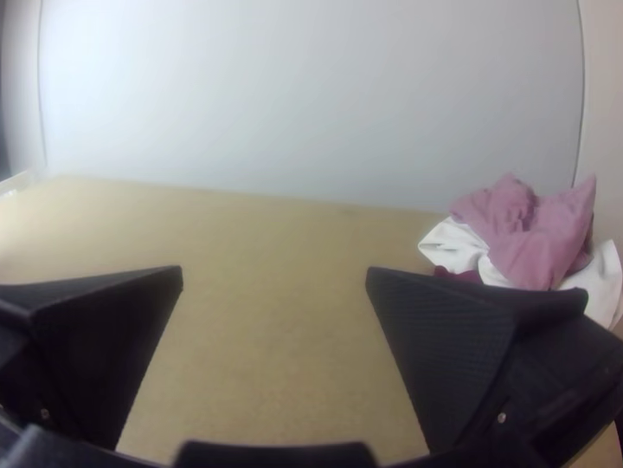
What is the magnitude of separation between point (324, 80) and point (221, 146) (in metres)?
0.29

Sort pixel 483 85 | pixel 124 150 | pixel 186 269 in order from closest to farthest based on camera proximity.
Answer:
pixel 186 269, pixel 483 85, pixel 124 150

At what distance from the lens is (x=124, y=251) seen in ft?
1.19

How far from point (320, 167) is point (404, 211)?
0.717 feet

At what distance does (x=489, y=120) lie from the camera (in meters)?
0.53

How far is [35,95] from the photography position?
0.76 metres

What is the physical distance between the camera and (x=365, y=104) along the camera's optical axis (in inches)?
22.52

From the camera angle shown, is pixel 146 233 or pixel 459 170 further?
pixel 459 170

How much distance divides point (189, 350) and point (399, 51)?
618 mm

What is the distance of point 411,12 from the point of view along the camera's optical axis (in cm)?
46.1

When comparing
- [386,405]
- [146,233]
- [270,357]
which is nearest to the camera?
[386,405]

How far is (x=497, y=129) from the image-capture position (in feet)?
1.77

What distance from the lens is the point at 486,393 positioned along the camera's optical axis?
0.05m

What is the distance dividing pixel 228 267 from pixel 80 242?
262mm

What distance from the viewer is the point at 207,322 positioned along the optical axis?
0.27 m

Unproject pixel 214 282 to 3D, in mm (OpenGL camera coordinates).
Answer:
(-111, -57, -328)

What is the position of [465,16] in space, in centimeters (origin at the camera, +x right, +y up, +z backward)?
(34.6, 43.6, -44.0)

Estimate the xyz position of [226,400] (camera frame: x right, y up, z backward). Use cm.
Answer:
(-6.0, -12.9, -19.4)

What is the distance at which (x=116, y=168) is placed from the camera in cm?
77.9

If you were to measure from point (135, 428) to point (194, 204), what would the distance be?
44.3 cm

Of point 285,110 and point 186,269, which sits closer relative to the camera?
point 186,269

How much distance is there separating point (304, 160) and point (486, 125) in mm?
428

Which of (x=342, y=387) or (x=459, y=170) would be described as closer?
(x=342, y=387)
